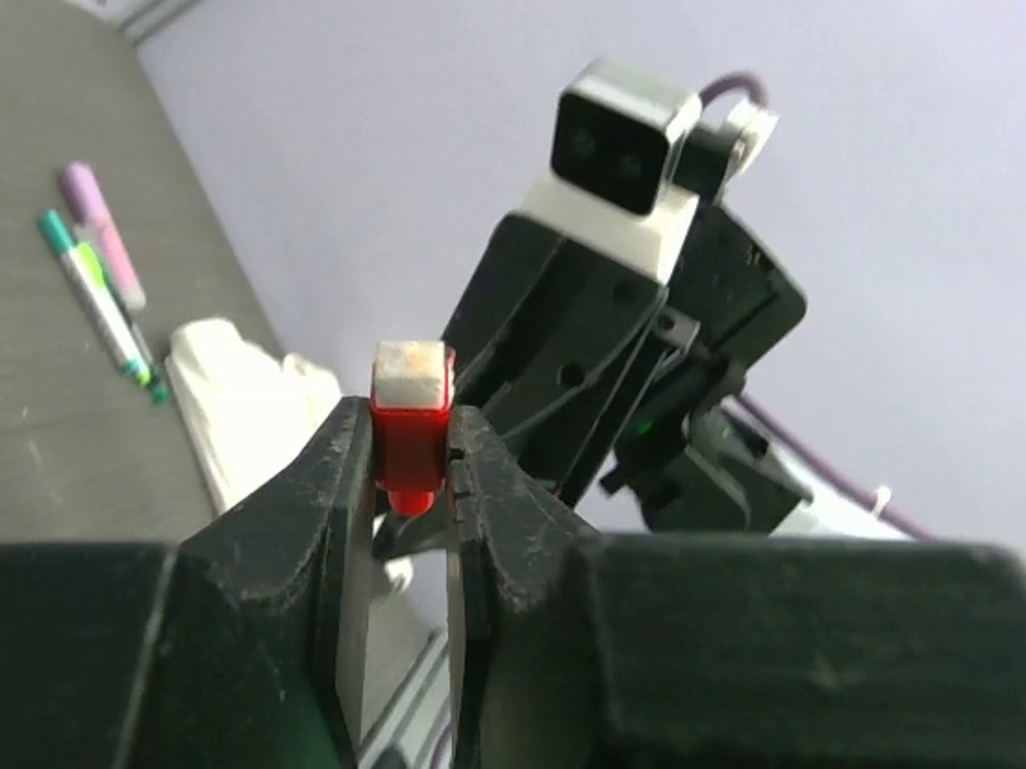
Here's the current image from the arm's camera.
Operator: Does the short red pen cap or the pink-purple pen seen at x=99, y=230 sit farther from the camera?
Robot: The pink-purple pen
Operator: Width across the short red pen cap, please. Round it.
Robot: 1 cm
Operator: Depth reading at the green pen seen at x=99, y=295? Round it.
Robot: 55 cm
